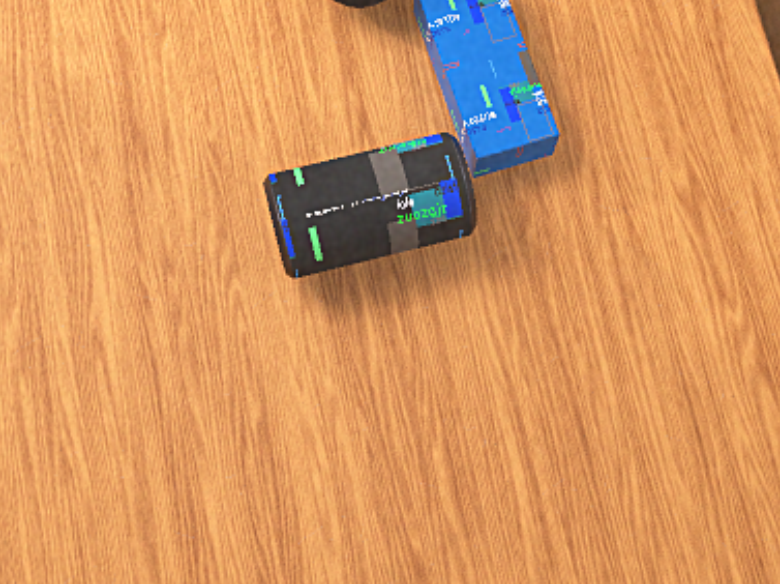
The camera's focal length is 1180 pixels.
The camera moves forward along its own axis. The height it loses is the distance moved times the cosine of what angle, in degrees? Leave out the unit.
16
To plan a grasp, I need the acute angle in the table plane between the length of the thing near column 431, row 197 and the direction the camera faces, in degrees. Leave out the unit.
73
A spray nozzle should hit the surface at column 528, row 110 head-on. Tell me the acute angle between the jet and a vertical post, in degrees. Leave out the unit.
0
